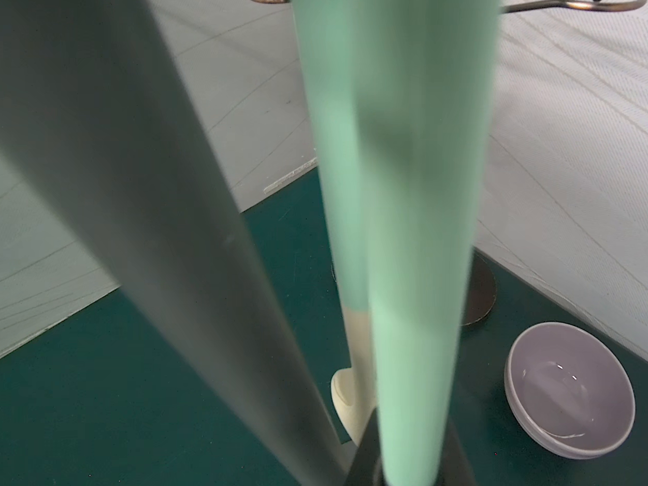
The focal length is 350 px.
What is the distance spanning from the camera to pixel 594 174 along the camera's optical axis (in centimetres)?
30.5

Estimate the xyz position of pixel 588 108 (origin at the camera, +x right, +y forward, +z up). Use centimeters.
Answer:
(25.1, 28.2, 12.0)

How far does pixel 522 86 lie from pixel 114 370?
53.2cm

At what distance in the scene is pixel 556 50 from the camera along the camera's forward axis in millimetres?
281

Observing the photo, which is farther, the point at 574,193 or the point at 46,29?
the point at 574,193

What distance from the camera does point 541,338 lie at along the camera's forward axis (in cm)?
33.2

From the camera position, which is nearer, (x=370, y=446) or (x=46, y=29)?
(x=46, y=29)

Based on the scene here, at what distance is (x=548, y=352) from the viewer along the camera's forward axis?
1.103 feet

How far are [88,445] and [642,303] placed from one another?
0.60 m

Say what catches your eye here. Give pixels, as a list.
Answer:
- spatula (411, 193)

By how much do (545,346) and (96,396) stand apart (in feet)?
1.58

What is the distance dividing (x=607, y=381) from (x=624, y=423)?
46 millimetres

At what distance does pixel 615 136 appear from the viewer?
0.27 meters

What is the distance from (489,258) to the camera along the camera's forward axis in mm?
479

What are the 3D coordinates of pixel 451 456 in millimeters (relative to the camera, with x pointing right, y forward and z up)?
(26, 68, -40)

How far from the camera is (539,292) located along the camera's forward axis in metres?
0.43

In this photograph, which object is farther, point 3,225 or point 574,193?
point 3,225

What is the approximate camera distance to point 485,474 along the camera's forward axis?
321 mm
